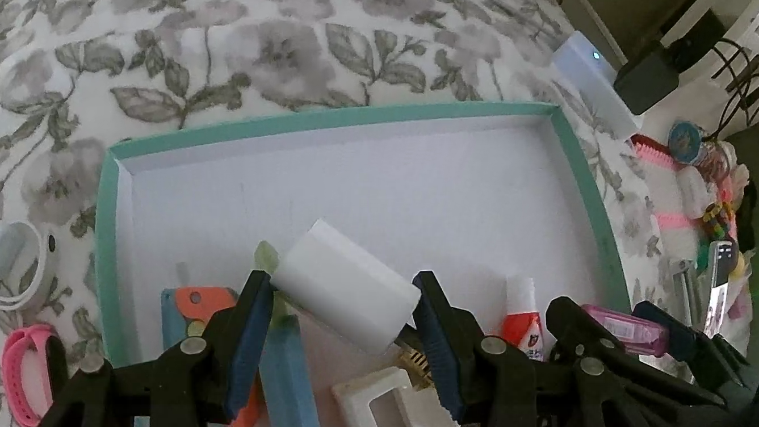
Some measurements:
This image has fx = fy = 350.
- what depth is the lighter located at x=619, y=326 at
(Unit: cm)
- The camera is 13.0 cm from the lighter located at x=619, y=326.
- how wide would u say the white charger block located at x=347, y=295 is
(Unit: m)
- Probably around 0.026 m.
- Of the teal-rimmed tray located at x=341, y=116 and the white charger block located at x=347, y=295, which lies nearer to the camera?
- The white charger block is nearer the lens.
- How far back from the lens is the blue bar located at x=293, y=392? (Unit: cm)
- I'd estimate 11.3 cm.
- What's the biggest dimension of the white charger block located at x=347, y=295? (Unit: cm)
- 4.2 cm.
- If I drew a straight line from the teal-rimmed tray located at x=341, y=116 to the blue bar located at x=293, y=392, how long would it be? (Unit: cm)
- Estimated: 13.4 cm.
